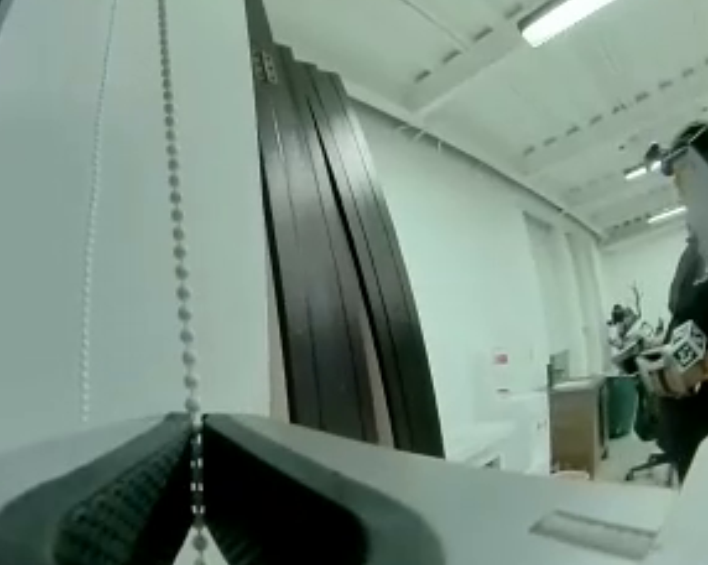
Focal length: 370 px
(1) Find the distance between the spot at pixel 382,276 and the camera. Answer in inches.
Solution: 26.4 in
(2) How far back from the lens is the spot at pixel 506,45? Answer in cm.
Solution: 200.7 cm
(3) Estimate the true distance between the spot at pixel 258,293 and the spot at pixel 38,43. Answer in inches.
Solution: 10.8 in
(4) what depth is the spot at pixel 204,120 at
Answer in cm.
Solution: 28.1 cm
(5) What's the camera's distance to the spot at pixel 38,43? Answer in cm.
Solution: 18.0 cm
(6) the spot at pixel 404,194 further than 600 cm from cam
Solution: No
